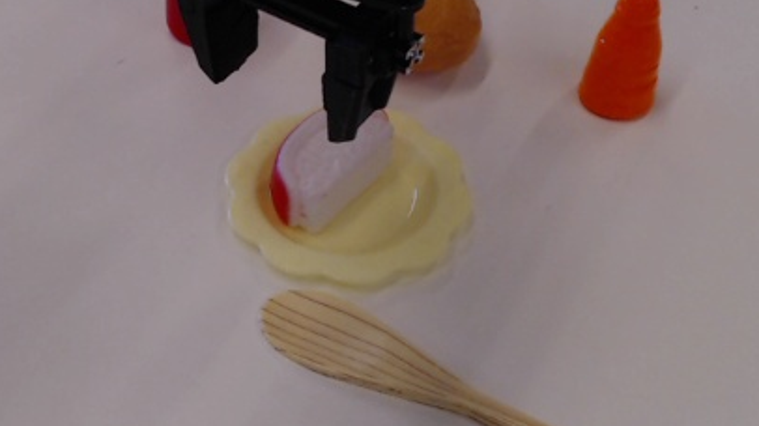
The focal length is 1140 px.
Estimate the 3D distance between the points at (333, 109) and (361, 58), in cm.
3.0
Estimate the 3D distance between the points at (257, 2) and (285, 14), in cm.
1.2
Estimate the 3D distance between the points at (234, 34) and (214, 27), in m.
0.016
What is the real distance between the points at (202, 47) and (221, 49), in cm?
0.9
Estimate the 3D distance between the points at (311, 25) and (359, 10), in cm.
2.2
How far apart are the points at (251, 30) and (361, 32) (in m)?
0.078
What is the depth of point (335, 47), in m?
0.359
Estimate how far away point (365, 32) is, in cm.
35.6
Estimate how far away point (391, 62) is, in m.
0.362
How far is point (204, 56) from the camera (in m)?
0.410
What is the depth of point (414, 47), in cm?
35.9
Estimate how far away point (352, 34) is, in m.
0.357
